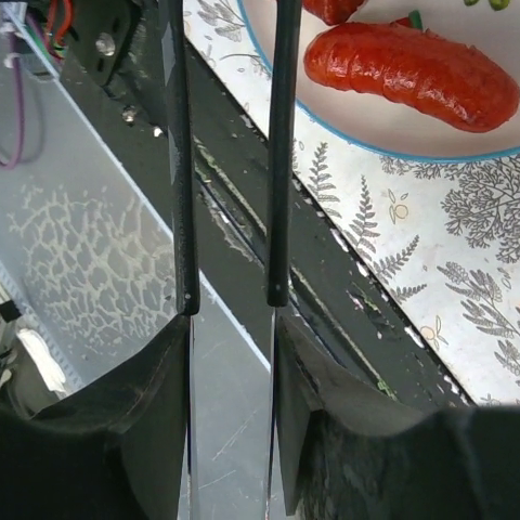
Question: If the gripper is at the image centre, which way, right or left, must it move in the image to get away from the glossy red sausage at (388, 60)?
Answer: Left.

Question: Which thirds line could the glossy red sausage reach without crossing the centre of the frame: right or left?
Answer: Right.

